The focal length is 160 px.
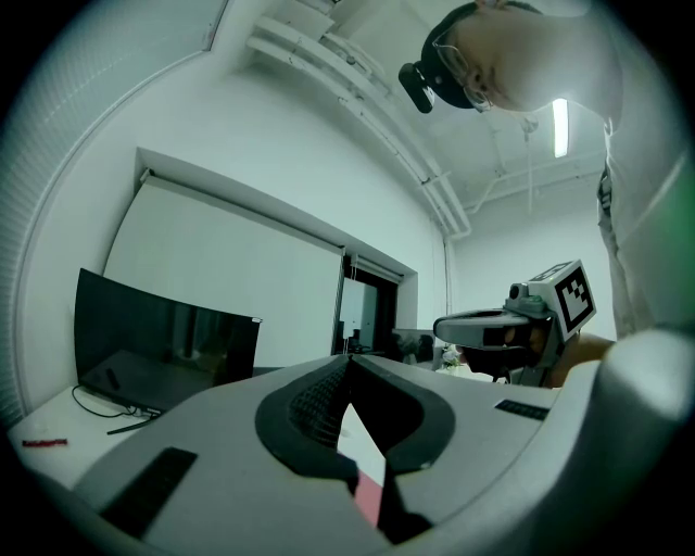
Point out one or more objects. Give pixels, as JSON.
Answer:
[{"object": "mat", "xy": [369, 503]}]

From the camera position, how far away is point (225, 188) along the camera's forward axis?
67.4 cm

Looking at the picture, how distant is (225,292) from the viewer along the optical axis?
70.9 cm

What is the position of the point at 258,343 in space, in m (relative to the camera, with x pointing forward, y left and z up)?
(0.782, 0.466, -0.351)

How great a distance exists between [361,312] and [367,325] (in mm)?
153

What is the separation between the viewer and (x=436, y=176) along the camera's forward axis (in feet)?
5.292

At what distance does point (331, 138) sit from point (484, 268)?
2889 millimetres

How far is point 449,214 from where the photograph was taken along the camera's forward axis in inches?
85.32

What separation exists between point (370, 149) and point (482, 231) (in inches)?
94.99

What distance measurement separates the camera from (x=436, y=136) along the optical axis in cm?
170.2

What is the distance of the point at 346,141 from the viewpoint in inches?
49.93

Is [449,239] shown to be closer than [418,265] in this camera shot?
No

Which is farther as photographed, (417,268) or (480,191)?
(480,191)

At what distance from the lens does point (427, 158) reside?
55.26 inches

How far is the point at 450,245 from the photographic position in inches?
104.63

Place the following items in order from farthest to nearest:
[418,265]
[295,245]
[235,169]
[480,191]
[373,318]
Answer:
[480,191]
[418,265]
[373,318]
[295,245]
[235,169]

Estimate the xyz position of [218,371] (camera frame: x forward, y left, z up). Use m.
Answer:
(0.379, 0.382, -0.282)

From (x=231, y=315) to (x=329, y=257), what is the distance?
2.634ft
